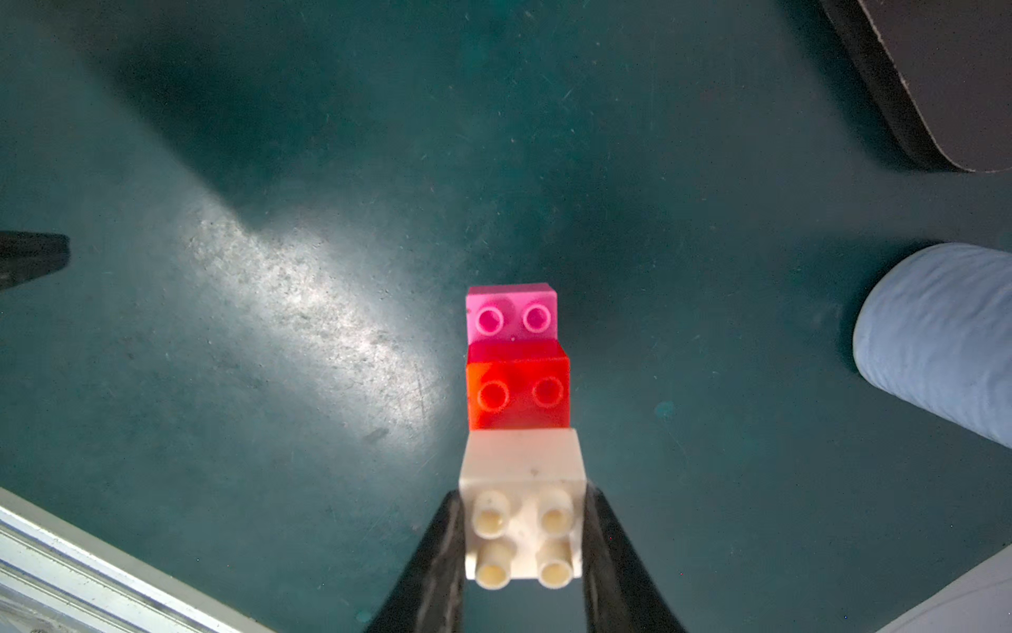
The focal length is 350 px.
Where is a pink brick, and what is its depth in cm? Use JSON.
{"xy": [511, 313], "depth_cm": 11.9}
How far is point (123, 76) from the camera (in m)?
0.172
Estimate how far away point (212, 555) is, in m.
0.257
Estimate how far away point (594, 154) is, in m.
0.203
